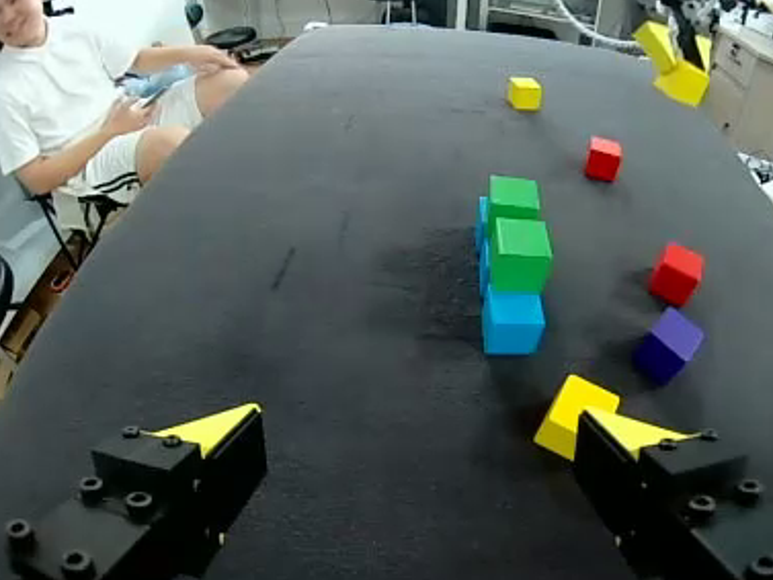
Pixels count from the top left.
Query: Not the length, the width: how wide is the end blue cube at pixel (513, 316)? Tell me briefly.
Result: About 34 mm.
Query: What distance separates the yellow cube at pixel (523, 91) from the purple cube at pixel (669, 347)? Tell me briefly.
Result: Roughly 354 mm.
